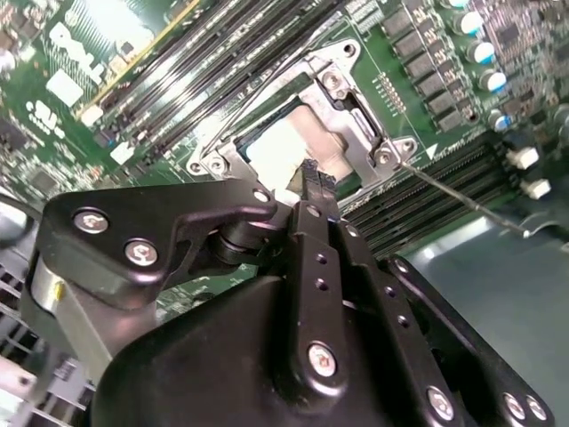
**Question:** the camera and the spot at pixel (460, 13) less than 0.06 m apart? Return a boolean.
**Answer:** False

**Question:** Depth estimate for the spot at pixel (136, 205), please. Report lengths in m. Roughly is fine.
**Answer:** 0.08 m

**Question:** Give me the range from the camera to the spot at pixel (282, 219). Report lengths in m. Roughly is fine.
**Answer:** 0.12 m

